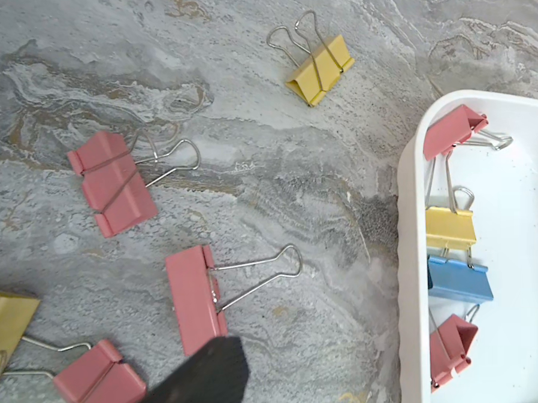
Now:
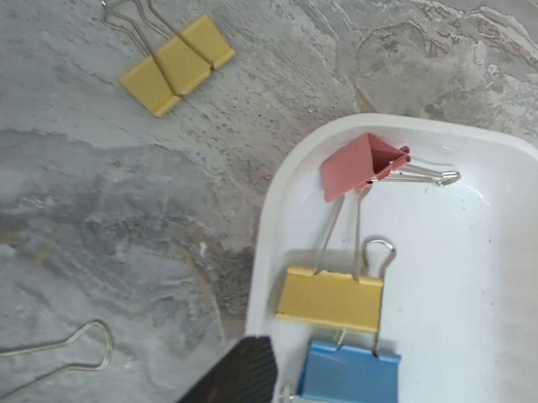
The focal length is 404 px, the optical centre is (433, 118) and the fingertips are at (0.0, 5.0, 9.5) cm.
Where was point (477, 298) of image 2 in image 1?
[530, 230]
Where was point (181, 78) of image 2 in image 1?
[325, 78]
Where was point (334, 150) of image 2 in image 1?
[437, 119]
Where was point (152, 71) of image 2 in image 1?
[311, 73]
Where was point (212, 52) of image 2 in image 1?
[342, 60]
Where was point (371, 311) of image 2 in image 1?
[469, 230]
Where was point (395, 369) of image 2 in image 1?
[485, 275]
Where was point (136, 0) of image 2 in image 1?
[286, 28]
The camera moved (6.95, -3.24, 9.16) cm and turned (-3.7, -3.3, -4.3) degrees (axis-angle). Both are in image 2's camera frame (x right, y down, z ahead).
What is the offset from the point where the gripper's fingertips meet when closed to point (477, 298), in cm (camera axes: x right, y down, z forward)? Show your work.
Match in image 1: (530, 230)
Lens distortion: small
With the camera's turn undone = (530, 230) rotated by (3.7, 3.3, 4.3) degrees = (545, 212)
Disparity in y = 212 - 298 = -86 px
Pixels from centre = 212 - 118 = 94 px
Depth = (focal length · move down - pixels from centre · move ahead) / disparity = (404 · (-3.24) - 94 · 9.16) / (-86) = (-1308.96 - 861.04) / (-86) = -2170 / (-86) = 25.2 cm
Right of the camera ≈ 2.7 cm
Down from the camera ≈ 10.5 cm
Offset = (right, down, depth) - fingertips = (2.7, 10.5, 25.2) - (0.0, 5.0, 9.5) = (2.7, 5.5, 15.7) cm
If I closed now, would that point be between the fingertips? no
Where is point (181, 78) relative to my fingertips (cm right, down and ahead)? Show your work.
Match in image 1: (325, 78)
Lens distortion: small
With the camera's turn undone = (325, 78) rotated by (3.7, 3.3, 4.3) degrees = (353, 45)
Disparity in x = 353 - 181 = 172 px
Pixels from centre = 353 - 433 = -80 px
Depth = (focal length · move right - pixels from centre · move ahead) / disparity = (404 · 6.95 - (-80) · 9.16) / 172 = (2807.8 - (-732.8)) / 172 = 3540.6 / 172 = 20.6 cm
Right of the camera = (x - centre x) · depth / focal length = (181 - 433) · 20.6 / 404 = -12.8 cm
Down from the camera = (y - centre y) · depth / focal length = (78 - 118) · 20.6 / 404 = -2.0 cm
Offset = (right, down, depth) - fingertips = (-12.8, -2.0, 20.6) - (0.0, 5.0, 9.5) = (-12.8, -7.0, 11.1) cm
If I closed now, would that point be between the fingertips? no
